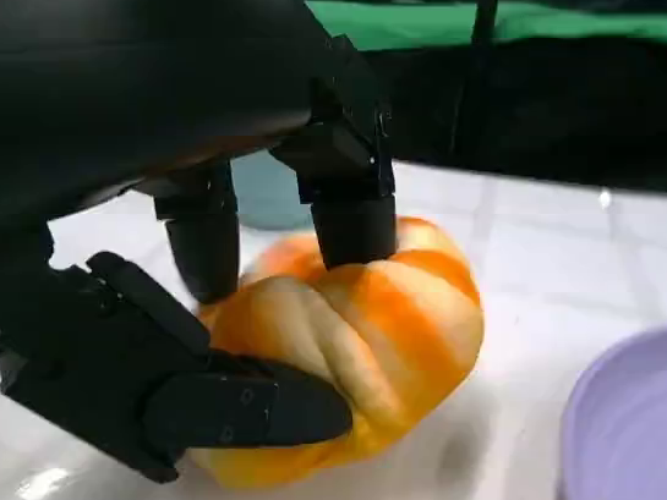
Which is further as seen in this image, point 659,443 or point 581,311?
point 581,311

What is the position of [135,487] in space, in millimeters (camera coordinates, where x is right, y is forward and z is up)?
(-64, 152, -77)

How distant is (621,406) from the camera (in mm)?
167

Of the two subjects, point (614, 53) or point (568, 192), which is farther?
point (614, 53)

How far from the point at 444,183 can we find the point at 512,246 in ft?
0.365

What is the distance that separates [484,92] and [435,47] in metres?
0.079

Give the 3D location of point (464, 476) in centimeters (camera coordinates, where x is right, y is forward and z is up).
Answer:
(4.4, 16.0, -7.6)

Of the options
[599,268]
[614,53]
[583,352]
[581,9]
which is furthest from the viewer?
[581,9]

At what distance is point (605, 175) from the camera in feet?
1.910

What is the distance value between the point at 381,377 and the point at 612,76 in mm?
575

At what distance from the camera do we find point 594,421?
0.521ft

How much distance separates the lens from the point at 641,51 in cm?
54.6

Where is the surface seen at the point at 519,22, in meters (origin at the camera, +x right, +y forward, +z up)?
(0.223, 0.583, 0.275)

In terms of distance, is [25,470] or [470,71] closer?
[25,470]

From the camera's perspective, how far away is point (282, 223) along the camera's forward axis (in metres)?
0.322

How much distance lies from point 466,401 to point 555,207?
0.233m

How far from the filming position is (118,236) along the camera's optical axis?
30.6 cm

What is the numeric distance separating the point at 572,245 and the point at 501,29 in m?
0.365

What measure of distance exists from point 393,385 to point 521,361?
0.356 ft

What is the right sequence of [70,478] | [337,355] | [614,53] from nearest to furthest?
[337,355]
[70,478]
[614,53]

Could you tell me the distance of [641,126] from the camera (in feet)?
1.839

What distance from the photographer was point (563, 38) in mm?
557

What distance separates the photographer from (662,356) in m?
0.184
